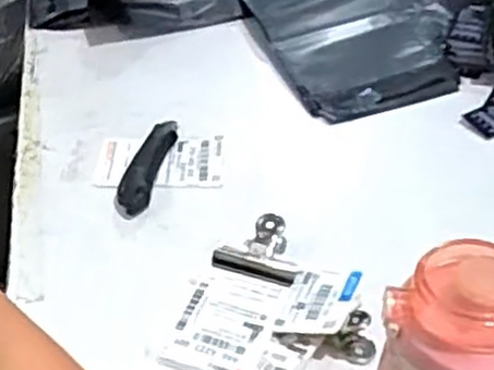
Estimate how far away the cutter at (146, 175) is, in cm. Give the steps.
Edges: (166, 121), (124, 217)
True span across the view ≈ 10.8 cm
Span in the image = √((166 − 124)² + (217 − 121)²) = 105 px
Focal length ≈ 810 px
Depth = focal length × true span / span in the image = 810 × 10.8 / 105 = 83.3 cm
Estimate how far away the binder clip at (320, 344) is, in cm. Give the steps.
Edges: (279, 342), (370, 316)
True span across the view ≈ 7.4 cm
Span in the image = √((370 − 279)² + (342 − 316)²) = 95 px
Depth = focal length × true span / span in the image = 810 × 7.4 / 95 = 63.1 cm
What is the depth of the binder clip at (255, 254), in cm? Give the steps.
Edges: (211, 265), (296, 265)
True span across the view ≈ 7.4 cm
Span in the image = 296 − 211 = 85 px
Depth = focal length × true span / span in the image = 810 × 7.4 / 85 = 70.5 cm
